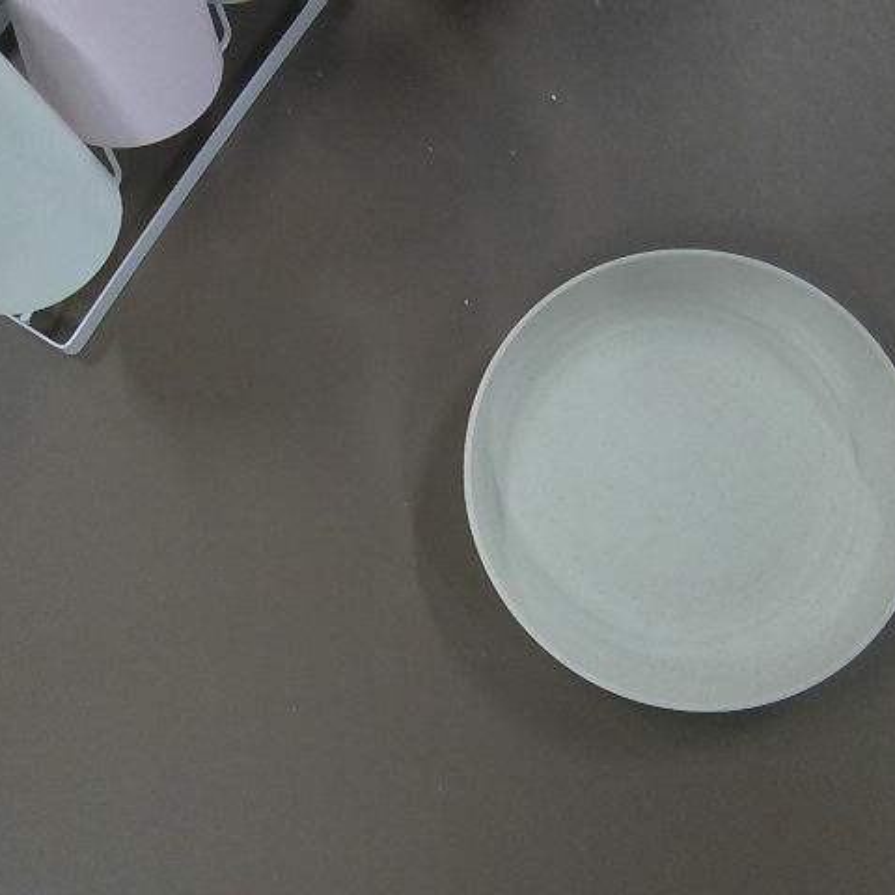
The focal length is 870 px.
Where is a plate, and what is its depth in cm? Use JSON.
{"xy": [700, 476], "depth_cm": 39.3}
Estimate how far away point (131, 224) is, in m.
0.415
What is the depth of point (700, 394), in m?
0.398
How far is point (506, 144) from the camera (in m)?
0.416
